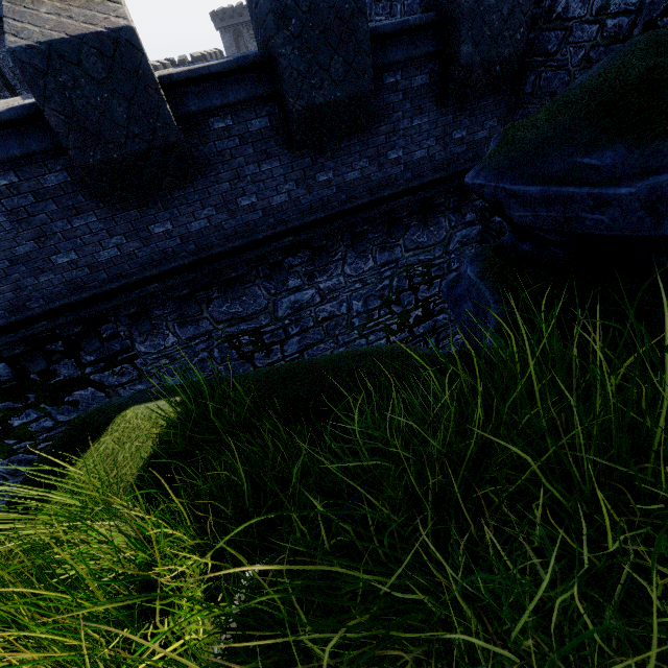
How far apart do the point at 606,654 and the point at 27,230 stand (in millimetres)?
7062

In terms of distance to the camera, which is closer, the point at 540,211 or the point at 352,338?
the point at 540,211

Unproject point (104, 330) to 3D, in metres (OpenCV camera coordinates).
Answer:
(-4.62, -0.07, 6.73)

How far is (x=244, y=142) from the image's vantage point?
5371 mm

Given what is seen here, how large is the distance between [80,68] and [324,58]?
3.02m

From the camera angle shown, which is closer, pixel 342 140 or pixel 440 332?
pixel 342 140

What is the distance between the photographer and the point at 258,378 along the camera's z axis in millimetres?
4305

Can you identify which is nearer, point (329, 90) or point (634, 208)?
point (634, 208)

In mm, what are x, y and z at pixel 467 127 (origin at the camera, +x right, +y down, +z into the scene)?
(2696, -4176, 6766)

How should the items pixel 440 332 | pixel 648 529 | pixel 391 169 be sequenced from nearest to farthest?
1. pixel 648 529
2. pixel 391 169
3. pixel 440 332

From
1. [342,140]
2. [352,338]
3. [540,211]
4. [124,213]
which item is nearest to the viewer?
[540,211]

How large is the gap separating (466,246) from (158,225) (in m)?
7.71

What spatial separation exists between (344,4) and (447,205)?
4.83 m

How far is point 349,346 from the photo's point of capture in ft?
32.3

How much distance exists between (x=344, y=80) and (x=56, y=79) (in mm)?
3630

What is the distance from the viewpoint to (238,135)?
5281 mm

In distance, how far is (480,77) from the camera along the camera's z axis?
5867 millimetres

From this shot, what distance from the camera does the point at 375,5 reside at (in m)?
9.70

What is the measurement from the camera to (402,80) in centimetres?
577

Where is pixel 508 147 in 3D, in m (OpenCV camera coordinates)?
(2.22, -2.36, 4.24)

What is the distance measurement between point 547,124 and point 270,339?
6.74 meters

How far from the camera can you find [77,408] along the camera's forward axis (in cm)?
751

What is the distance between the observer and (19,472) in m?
7.88
